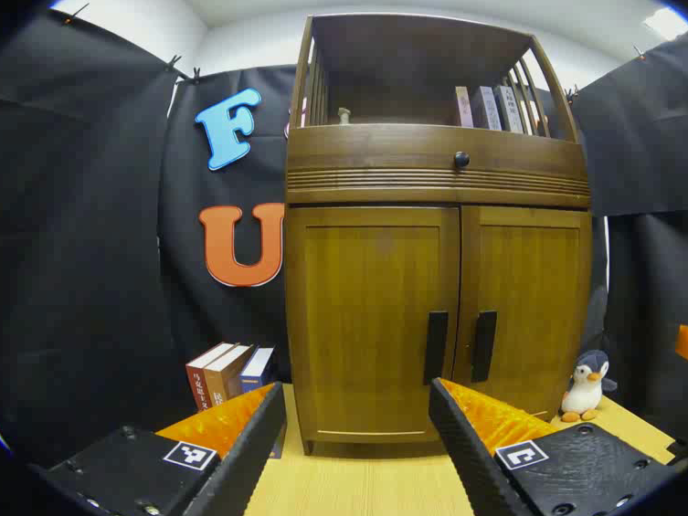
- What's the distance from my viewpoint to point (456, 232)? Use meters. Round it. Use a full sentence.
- The z-distance from the camera to point (456, 232) is 0.45 meters.
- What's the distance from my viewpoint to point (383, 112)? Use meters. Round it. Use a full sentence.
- The z-distance from the camera to point (383, 112) is 0.85 meters.
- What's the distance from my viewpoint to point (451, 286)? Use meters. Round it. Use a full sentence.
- The z-distance from the camera to point (451, 286) is 0.46 meters.
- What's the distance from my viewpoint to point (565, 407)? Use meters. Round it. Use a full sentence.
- The z-distance from the camera to point (565, 407) is 0.48 meters.
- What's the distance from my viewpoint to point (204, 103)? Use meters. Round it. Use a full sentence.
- The z-distance from the camera to point (204, 103) is 0.92 meters.
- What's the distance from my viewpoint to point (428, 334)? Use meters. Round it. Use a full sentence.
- The z-distance from the camera to point (428, 334) is 0.46 meters.
